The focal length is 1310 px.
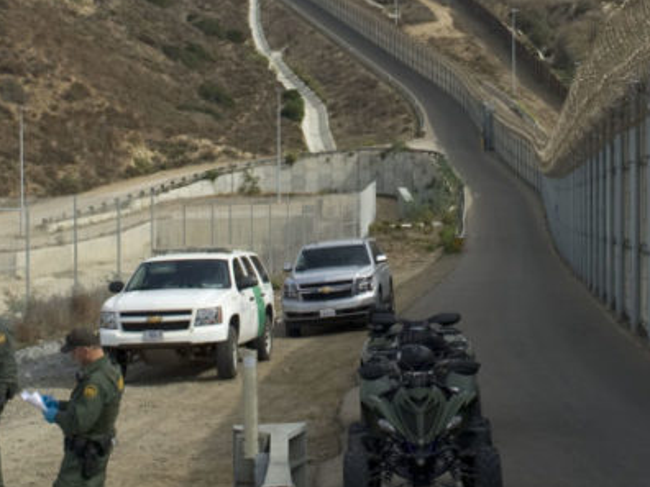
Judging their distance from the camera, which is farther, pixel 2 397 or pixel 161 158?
pixel 161 158

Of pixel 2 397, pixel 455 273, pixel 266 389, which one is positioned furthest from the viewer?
pixel 455 273

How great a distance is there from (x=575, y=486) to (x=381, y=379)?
177cm

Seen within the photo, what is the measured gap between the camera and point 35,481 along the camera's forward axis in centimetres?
1230

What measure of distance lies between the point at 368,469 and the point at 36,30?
7093 centimetres

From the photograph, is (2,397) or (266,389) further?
(266,389)

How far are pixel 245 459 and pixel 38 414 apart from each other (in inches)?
317

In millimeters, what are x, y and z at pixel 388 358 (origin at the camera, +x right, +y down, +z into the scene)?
(521, 960, 11082)

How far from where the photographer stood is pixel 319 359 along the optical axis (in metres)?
21.5

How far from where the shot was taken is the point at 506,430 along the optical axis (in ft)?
43.7

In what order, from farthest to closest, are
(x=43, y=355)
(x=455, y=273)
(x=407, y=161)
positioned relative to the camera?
(x=407, y=161) > (x=455, y=273) > (x=43, y=355)

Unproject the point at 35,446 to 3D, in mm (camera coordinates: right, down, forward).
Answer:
(-3164, 2226, 14175)

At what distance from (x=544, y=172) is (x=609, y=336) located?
26.5 meters

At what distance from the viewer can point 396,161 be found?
233 feet

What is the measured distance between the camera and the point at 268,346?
21635 mm

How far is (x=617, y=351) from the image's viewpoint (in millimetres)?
19666

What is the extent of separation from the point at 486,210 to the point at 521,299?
1033 inches

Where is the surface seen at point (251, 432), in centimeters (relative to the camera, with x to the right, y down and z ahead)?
(-50, 128, 894)

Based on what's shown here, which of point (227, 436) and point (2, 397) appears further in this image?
point (227, 436)

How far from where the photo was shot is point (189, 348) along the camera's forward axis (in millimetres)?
19038

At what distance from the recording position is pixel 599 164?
92.4ft

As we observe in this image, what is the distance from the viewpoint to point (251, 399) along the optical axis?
30.4ft

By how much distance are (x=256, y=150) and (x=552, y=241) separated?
33.8 meters
